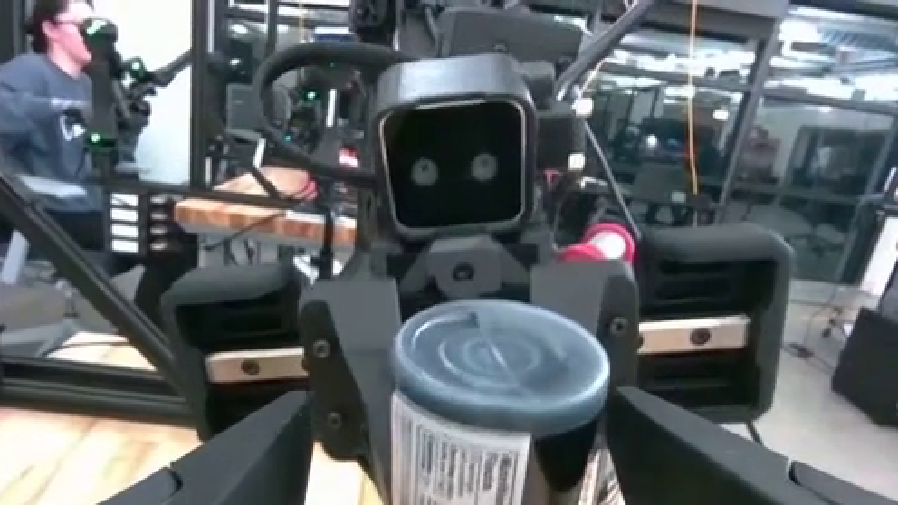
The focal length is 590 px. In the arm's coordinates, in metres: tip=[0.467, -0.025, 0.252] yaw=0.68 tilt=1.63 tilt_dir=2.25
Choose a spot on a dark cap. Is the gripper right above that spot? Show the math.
Dark cap: pixel (498, 370)
Going straight down, the gripper lands at: (477, 421)
Gap right in the image ≈ -0.001 m
Gap up in the image ≈ -0.021 m (measured parallel to the ground, though from here the point appears above the landing spot)
Image right, in the arm's axes = (cos(yaw), sin(yaw)) = (cos(0.68), sin(0.68)) = (0.778, 0.629)
Image up, in the arm's axes = (-sin(yaw), cos(yaw)) = (-0.629, 0.778)
Move = gap right · image right + gap up · image up = -0.001 · (0.778, 0.629) + (-0.021) · (-0.629, 0.778) = (0.012, -0.017) m
Goal = tip + move = (0.467, -0.025) + (0.012, -0.017) = (0.479, -0.042) m
Length of the move = √(0.012² + (-0.017)²) = 0.021 m
Lined up (within 0.02 m)? 0.021 ≥ 0.02, so no
